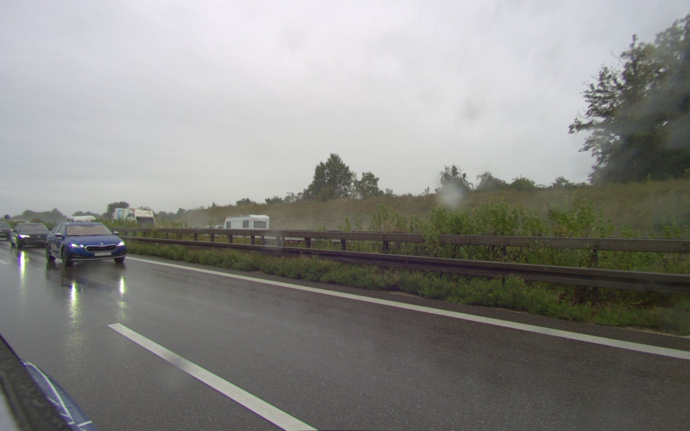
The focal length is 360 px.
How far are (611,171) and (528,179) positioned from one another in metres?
9.35

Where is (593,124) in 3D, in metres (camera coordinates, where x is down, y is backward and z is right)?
(-9.77, -40.24, 28.45)

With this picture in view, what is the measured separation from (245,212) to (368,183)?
25488 mm

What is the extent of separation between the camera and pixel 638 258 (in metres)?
5.54

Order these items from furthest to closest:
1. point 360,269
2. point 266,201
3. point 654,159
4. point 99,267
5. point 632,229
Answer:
point 266,201 > point 654,159 > point 99,267 > point 360,269 > point 632,229

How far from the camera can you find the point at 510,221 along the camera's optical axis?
22.0 ft

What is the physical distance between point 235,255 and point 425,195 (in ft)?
120

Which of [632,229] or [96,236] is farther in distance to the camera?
[96,236]

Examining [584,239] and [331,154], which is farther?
[331,154]

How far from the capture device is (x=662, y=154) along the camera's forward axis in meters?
35.4

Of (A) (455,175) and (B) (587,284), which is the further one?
(A) (455,175)

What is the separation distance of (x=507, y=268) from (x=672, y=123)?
4756 centimetres

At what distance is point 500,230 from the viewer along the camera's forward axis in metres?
6.80

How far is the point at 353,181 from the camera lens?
73686 millimetres

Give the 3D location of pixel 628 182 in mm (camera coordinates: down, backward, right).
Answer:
(-3187, -36621, 29496)

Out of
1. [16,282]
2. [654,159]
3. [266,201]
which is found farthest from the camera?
[266,201]

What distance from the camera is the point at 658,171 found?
1392 inches

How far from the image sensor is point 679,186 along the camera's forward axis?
90.3ft

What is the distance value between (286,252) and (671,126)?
48.5m

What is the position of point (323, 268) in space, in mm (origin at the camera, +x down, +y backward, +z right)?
(1296, -8881, -403)

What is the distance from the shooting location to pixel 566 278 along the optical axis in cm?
575

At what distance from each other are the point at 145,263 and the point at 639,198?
33.6 m

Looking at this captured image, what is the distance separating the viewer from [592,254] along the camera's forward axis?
218 inches
